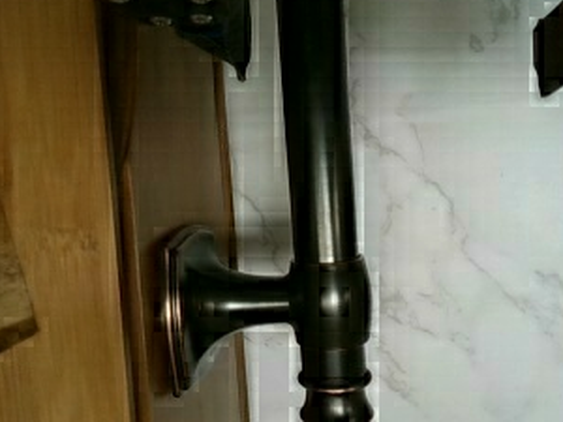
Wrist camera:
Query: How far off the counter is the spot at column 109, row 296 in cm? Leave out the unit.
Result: 12.7
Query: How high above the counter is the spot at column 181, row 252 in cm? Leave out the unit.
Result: 9.3
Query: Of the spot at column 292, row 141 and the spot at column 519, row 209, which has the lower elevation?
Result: spot at column 519, row 209
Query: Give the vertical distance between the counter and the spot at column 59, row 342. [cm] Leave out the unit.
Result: 12.8
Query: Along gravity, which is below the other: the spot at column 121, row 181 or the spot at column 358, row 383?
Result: spot at column 358, row 383
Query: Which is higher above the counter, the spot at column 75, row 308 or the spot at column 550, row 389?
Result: spot at column 75, row 308
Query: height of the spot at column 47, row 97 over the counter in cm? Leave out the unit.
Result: 12.7
